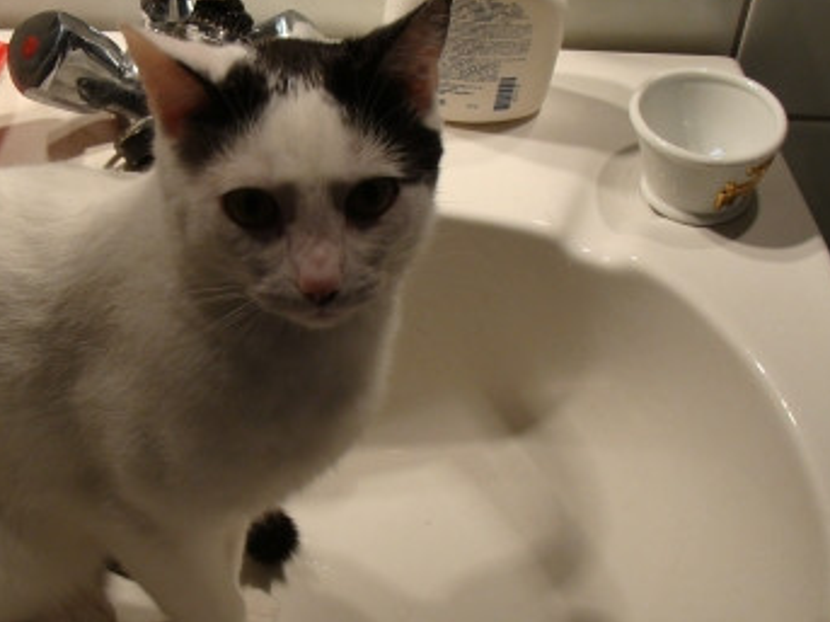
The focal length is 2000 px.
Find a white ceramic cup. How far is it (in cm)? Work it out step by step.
Pixel: (705, 141)
Endpoints: (681, 221), (724, 73)
Size in pixels = sqrt((724 - 681)^2 + (221 - 73)^2) = 154 px
Actual size ≈ 7.4 cm
Depth = focal length * actual size / size in pixels = 2000 * 7.4 / 154 = 96.1 cm
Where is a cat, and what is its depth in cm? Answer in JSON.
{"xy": [131, 344], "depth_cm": 81.7}
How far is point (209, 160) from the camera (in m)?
0.769
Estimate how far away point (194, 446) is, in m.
0.811
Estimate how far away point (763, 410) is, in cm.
87.3
